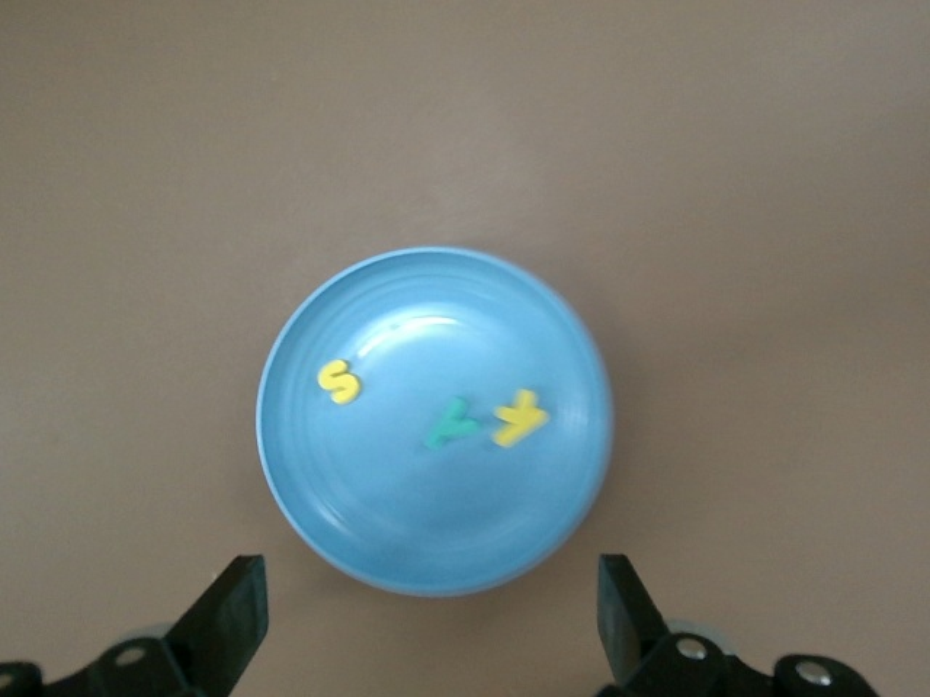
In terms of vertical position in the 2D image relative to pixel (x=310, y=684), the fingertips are further up.
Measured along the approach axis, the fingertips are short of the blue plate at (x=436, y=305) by 17.0 cm.
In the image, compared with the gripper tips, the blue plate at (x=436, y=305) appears higher.
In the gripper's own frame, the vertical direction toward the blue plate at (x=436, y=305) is up.
